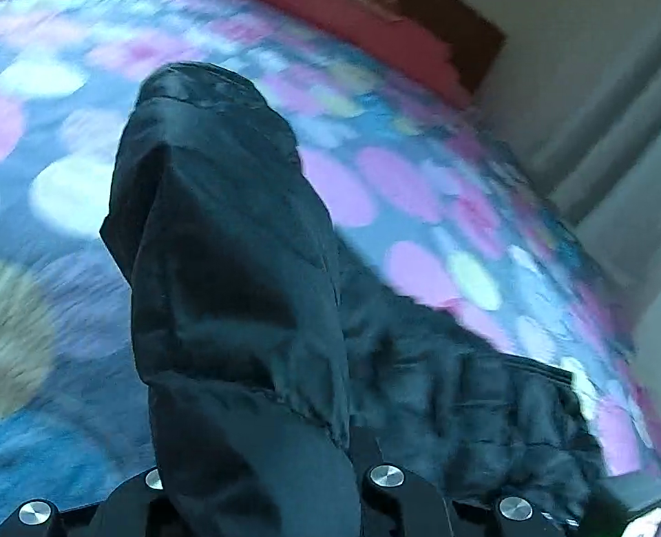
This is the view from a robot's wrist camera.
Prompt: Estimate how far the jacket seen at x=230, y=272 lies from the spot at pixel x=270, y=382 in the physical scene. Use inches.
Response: 1.0

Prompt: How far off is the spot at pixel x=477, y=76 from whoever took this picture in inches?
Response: 67.8

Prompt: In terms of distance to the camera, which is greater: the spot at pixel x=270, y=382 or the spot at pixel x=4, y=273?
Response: spot at pixel x=4, y=273

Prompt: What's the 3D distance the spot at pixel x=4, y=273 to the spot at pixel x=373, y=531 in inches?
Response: 10.1

